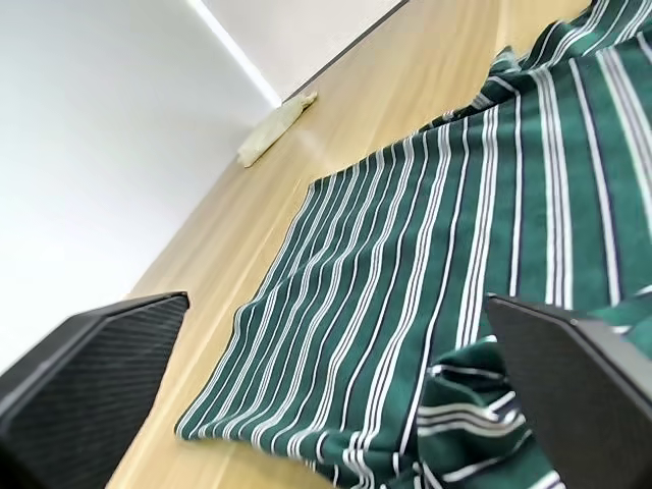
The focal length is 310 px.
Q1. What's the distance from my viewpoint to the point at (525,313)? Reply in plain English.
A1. The camera sees the point at (525,313) at a depth of 73mm.

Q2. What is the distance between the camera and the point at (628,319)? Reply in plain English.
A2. Measured from the camera, the point at (628,319) is 111mm away.

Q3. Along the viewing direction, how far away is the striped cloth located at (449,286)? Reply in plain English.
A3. In camera coordinates, the striped cloth located at (449,286) has a depth of 170mm.

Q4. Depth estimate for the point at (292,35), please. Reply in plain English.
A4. The distance from the camera to the point at (292,35) is 825mm.

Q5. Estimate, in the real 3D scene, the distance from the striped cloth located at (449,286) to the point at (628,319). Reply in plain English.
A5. Measured point to point, the striped cloth located at (449,286) and the point at (628,319) are 73mm apart.

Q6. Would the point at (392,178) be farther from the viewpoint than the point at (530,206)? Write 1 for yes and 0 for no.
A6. 1

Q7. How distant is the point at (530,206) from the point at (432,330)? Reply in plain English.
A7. The vector from the point at (432,330) to the point at (530,206) has a length of 87mm.

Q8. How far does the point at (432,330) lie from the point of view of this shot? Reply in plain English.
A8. From where the picture was taken, the point at (432,330) is about 160mm away.

